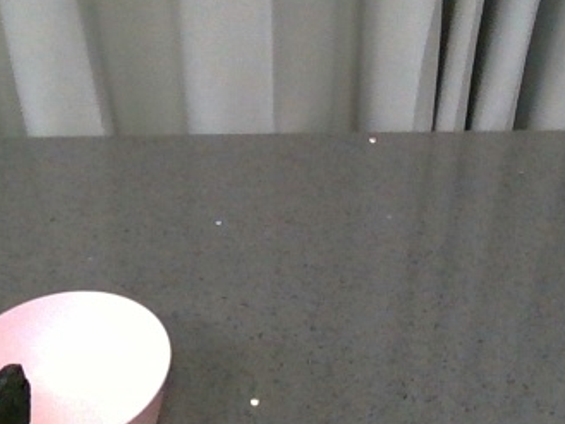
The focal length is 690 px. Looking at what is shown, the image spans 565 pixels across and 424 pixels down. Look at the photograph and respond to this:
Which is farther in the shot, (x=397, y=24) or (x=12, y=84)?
(x=12, y=84)

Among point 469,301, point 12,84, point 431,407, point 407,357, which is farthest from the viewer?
point 12,84

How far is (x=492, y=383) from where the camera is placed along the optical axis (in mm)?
419

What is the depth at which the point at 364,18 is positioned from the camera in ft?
2.197

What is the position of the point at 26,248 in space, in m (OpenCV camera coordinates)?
(-0.208, 0.029, 0.546)

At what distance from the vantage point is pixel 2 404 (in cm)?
8.8

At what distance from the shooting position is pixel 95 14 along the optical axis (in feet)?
2.249

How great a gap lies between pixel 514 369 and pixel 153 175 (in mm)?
383

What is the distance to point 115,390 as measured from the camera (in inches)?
15.96

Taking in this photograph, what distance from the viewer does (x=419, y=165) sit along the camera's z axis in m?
0.685

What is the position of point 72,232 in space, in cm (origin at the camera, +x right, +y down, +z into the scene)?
(-17.6, 1.7, 56.8)

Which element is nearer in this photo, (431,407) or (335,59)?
(431,407)

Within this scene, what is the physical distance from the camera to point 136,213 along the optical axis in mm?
598

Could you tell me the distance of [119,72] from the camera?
2.379 feet

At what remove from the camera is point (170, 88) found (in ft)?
2.396

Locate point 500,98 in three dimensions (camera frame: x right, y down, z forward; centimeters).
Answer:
(22.1, -11.5, 70.4)

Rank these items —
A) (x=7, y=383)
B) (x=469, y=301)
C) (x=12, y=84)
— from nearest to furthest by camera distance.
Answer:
1. (x=7, y=383)
2. (x=469, y=301)
3. (x=12, y=84)

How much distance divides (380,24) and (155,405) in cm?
44.0

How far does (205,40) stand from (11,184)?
235mm

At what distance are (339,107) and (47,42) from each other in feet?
1.002

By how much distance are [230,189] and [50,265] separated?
0.607 feet

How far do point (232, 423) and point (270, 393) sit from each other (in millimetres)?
32

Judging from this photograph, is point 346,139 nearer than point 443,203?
No
